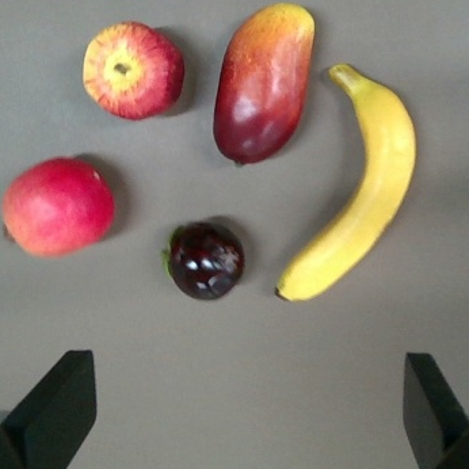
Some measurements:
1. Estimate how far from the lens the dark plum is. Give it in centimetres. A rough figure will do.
Approx. 39 centimeters
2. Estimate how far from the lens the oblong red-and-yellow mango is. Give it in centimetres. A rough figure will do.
Approx. 37 centimeters
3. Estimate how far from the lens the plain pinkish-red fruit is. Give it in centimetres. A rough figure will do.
Approx. 38 centimeters
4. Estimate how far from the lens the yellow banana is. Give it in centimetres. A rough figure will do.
Approx. 40 centimeters
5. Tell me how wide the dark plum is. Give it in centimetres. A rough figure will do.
Approx. 6 centimeters
